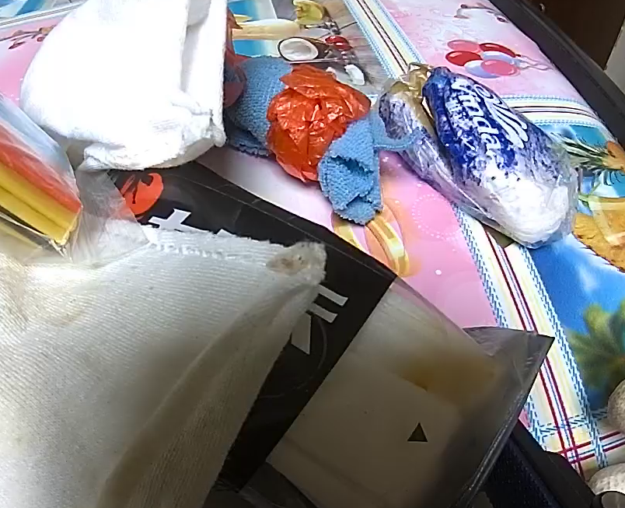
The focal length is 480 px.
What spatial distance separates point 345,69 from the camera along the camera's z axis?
0.709 ft

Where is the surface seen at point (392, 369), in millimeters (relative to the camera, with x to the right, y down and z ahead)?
(15, 21, 87)

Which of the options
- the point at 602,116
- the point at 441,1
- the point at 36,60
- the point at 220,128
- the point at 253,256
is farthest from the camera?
the point at 441,1

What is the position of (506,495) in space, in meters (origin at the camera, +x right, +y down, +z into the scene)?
(0.043, 0.051, 0.090)

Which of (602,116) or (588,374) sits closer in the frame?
(588,374)

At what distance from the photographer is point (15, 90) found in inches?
7.68

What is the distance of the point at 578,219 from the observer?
16.3 cm

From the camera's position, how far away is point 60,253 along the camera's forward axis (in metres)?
0.084

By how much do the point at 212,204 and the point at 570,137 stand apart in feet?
0.568

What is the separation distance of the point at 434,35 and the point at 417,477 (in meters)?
0.241

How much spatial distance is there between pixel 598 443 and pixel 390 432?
7.8 centimetres

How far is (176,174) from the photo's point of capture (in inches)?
4.53

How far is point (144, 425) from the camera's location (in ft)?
0.209

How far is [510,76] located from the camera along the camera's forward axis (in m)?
0.225

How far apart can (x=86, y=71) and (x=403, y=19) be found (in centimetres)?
20.3

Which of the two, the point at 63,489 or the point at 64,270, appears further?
the point at 64,270

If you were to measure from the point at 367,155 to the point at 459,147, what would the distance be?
0.033m

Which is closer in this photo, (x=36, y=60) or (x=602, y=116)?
(x=36, y=60)

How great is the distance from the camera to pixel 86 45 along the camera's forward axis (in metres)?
0.121

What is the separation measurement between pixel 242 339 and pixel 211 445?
0.017 metres

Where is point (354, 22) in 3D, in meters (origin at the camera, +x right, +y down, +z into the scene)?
(0.026, -0.130, 0.250)

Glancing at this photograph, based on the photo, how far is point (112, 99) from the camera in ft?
0.372

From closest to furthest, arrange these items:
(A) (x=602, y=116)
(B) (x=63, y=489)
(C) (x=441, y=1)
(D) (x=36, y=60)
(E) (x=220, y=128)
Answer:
(B) (x=63, y=489) → (E) (x=220, y=128) → (D) (x=36, y=60) → (A) (x=602, y=116) → (C) (x=441, y=1)
